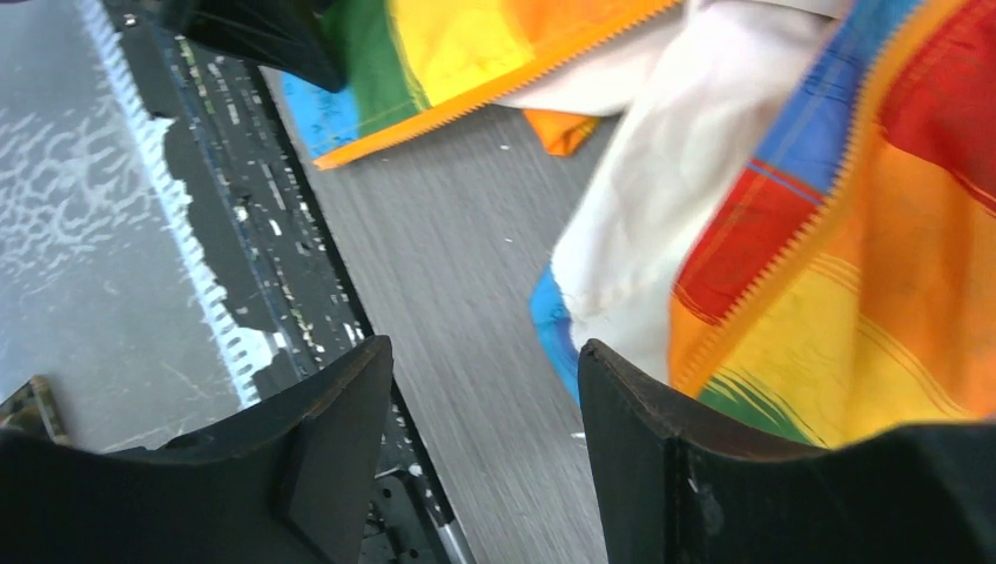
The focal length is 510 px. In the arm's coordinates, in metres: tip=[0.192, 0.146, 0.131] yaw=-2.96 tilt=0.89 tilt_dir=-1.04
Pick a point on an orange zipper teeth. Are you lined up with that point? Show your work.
Orange zipper teeth: pixel (471, 100)
Spot straight below the gripper: (574, 311)
Gap right in the image ~ -0.042 m
Gap up in the image ~ 0.101 m
Image right, in the arm's axes = (cos(yaw), sin(yaw)) = (cos(-2.96), sin(-2.96)) = (-0.984, -0.181)
Image up, in the arm's axes = (-sin(yaw), cos(yaw)) = (0.181, -0.984)
Move = gap right * image right + gap up * image up = -0.042 * (-0.984, -0.181) + 0.101 * (0.181, -0.984) = (0.060, -0.092) m
Target = tip + move = (0.192, 0.146) + (0.060, -0.092) = (0.252, 0.054) m
Distance to move = sqrt(0.060**2 + (-0.092)**2) = 0.110 m
Lined up (within 0.02 m)? 0.110 >= 0.02, so no
